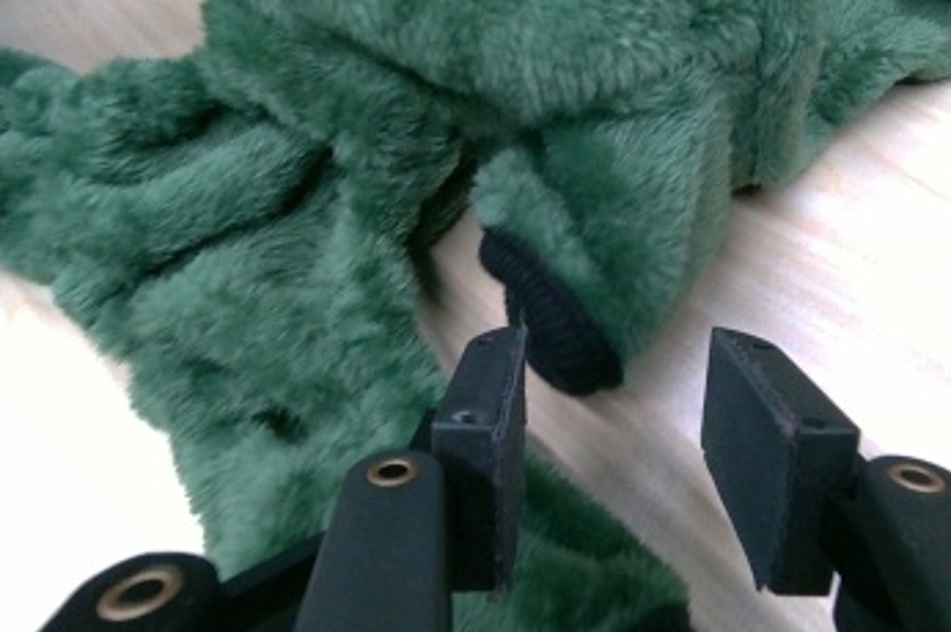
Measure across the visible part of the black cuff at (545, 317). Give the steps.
True size: about 3.8 cm
Edges: (489, 232), (595, 392)
Size in the image = sqrt((595 - 489)^2 + (392 - 232)^2) = 192 px
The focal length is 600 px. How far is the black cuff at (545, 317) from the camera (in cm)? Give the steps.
Depth = focal length * true size / size in the image = 600 * 3.8 / 192 = 11.9 cm
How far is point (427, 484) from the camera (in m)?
0.07
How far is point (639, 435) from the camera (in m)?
0.13
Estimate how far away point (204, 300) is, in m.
0.14
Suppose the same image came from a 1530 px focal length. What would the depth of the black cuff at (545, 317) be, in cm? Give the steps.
Depth = focal length * true size / size in the image = 1530 * 3.8 / 192 = 30.3 cm
